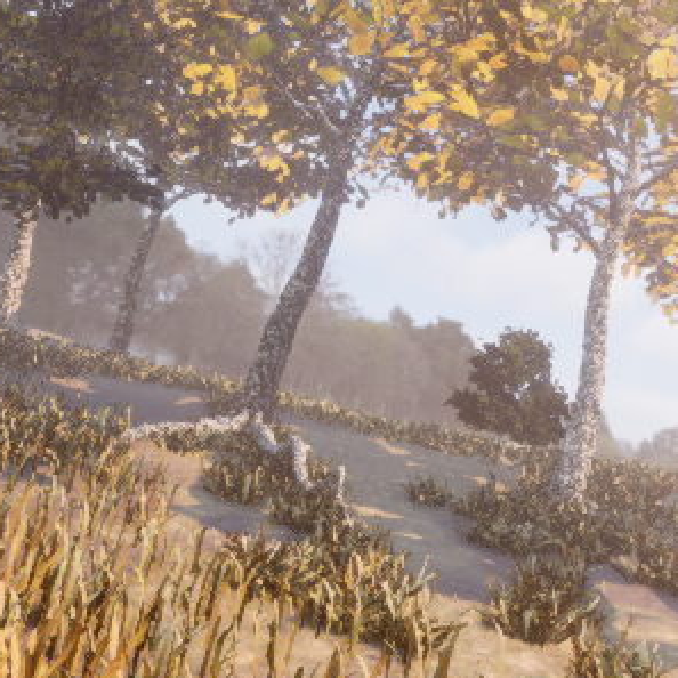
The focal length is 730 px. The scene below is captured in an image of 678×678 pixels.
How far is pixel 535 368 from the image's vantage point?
2874 cm

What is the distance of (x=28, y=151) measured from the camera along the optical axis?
24.0 m

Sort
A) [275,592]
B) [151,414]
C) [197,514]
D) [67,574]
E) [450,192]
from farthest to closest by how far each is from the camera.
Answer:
[450,192] → [151,414] → [197,514] → [275,592] → [67,574]

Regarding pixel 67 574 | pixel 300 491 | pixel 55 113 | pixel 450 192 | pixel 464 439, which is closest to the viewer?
pixel 67 574

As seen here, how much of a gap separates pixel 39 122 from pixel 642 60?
22.8 m

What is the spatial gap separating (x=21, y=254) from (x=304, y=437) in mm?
25401

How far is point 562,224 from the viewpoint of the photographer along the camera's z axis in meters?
42.8

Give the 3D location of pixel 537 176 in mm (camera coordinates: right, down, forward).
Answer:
(10865, -8863, 37847)

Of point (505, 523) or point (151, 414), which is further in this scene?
point (151, 414)

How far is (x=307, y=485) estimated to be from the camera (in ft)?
70.0

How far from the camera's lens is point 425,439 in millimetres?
36464

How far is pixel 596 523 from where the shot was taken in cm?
2573

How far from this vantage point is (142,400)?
3602 centimetres

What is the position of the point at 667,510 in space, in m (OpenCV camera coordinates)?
(13.26, 6.76, 28.90)

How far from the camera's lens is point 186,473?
24.6 m

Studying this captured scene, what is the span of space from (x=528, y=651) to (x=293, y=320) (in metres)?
19.8

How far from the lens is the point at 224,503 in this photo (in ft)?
72.7

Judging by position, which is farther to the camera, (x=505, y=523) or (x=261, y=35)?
(x=261, y=35)

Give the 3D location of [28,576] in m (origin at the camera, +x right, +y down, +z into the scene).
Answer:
(-4.18, 3.17, 11.43)

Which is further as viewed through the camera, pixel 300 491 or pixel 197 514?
pixel 300 491

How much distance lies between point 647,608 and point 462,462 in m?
16.7

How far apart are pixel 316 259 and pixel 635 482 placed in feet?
58.8

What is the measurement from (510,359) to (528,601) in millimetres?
14028
